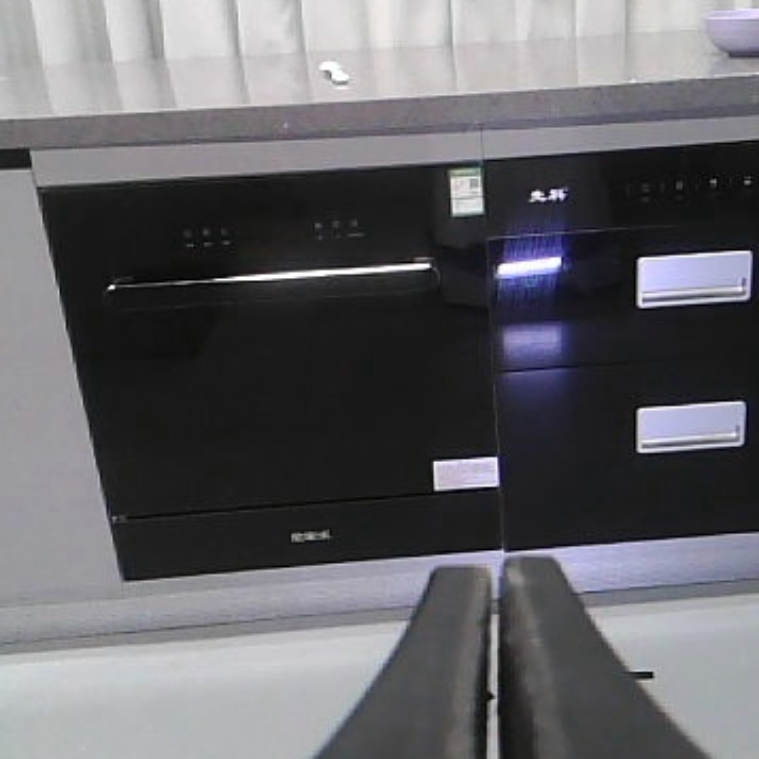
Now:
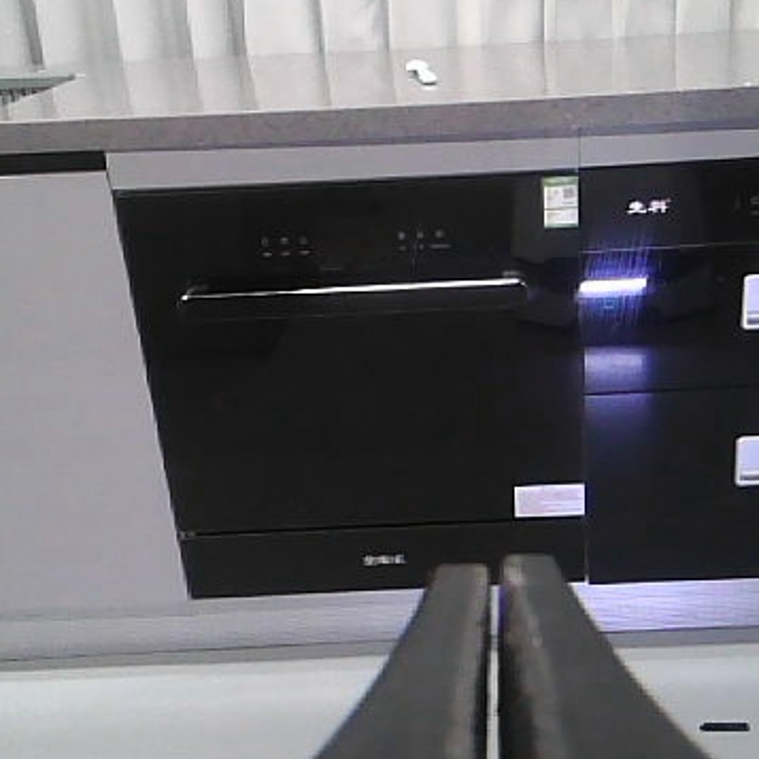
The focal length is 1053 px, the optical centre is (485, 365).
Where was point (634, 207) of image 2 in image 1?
[535, 195]
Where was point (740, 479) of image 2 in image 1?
[642, 447]
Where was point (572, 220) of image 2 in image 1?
[478, 208]
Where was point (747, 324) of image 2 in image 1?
[642, 302]
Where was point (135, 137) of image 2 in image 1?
[57, 135]
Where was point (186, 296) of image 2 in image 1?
[112, 286]
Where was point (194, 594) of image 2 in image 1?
[126, 576]
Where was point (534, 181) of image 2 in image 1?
[442, 173]
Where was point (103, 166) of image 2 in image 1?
[27, 164]
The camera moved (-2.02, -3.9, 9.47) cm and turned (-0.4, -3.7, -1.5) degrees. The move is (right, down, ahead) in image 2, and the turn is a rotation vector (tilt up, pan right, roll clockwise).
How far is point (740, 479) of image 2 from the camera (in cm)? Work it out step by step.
In image 1: (642, 447)
Lens distortion: small
Corrected for the turn = (642, 447) rotated by (0.4, 3.7, 1.5) degrees = (710, 446)
Disparity in y = 446 - 479 = -33 px
Pixels from centre = 446 - 365 = 81 px
Depth = (focal length * move down - pixels from centre * move ahead) / disparity = (1053 * (-3.9) - 81 * 9.47) / (-33) = (-4106.7 - 767.07) / (-33) = -4873.77 / (-33) = 147.7 cm
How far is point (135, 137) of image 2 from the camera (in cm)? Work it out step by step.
In image 1: (57, 135)
Lens distortion: small
Corrected for the turn = (57, 135) rotated by (0.4, 3.7, 1.5) degrees = (140, 123)
Disparity in y = 123 - 137 = -14 px
Pixels from centre = 123 - 365 = -242 px
Depth = (focal length * move down - pixels from centre * move ahead) / disparity = (1053 * (-3.9) - (-242) * 9.47) / (-14) = (-4106.7 - (-2291.74)) / (-14) = -1814.96 / (-14) = 129.6 cm
